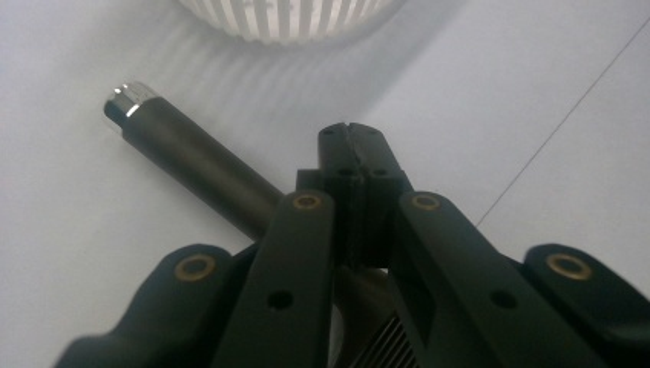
[request] Tell me the distance from the viewpoint to the ribbed basket wall seen at (293, 17).
A) 11 cm
B) 7 cm
[reply] A) 11 cm
[request] how far away is pixel (62, 266) from pixel (571, 174)
A) 20 cm
B) 9 cm
C) 14 cm
D) 6 cm
[reply] A) 20 cm
[request] For pixel (377, 281) and pixel (227, 262), whose distance to the camera is larger?
A) pixel (377, 281)
B) pixel (227, 262)
[reply] A) pixel (377, 281)
[request] Not the pixel distance, the real one: how far is pixel (377, 281) from the ribbed basket wall seen at (293, 17)?
A) 9 cm
B) 13 cm
C) 6 cm
[reply] A) 9 cm
[request] Tell me the distance from the viewpoint to pixel (62, 266).
A) 16 cm
B) 11 cm
C) 23 cm
D) 32 cm
[reply] B) 11 cm
[request] Work out how far pixel (344, 186) is from the camera's viewpoint.
A) 8 cm
B) 5 cm
[reply] A) 8 cm
[request] I need to know: is pixel (72, 155) over 6.1 cm from the camera?
A) No
B) Yes
[reply] B) Yes
[request] Tell me how far it is between pixel (373, 279) and pixel (72, 155).
A) 5 cm
B) 11 cm
[reply] B) 11 cm
